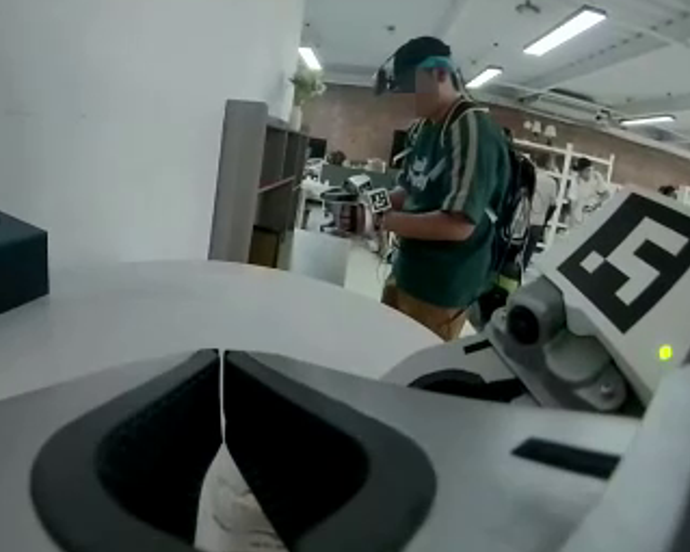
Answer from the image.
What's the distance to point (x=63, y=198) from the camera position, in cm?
34.7
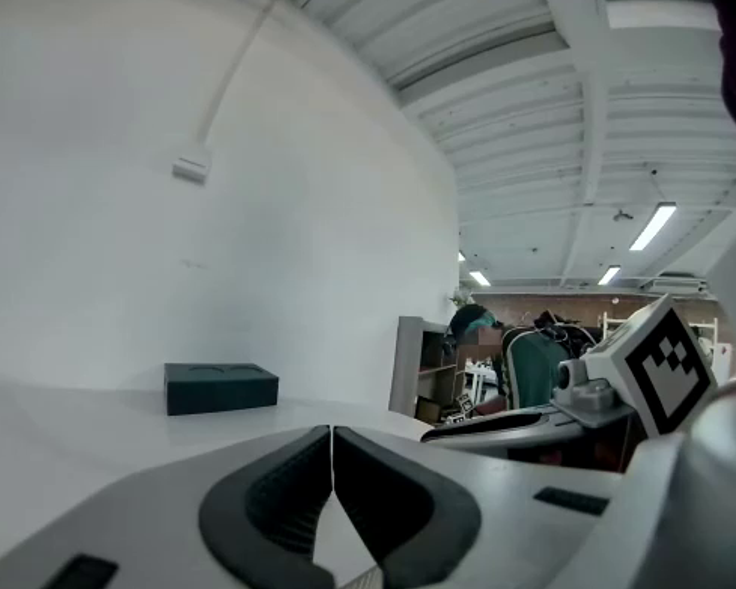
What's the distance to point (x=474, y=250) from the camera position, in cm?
431.4
